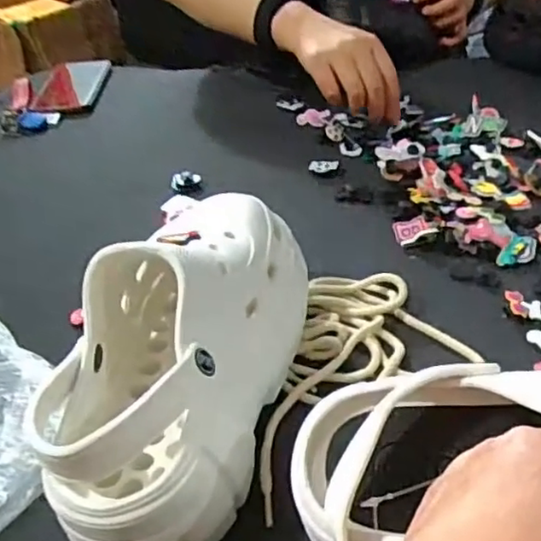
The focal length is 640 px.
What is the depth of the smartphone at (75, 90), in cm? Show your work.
Edges: (30, 108), (111, 63)
Real size parallel to the image plane: about 11.7 cm
Size in pixels = sqrt((111 - 30)^2 + (108 - 63)^2) = 93 px
Depth = focal length * real size / size in pixels = 640 * 11.7 / 93 = 80.5 cm
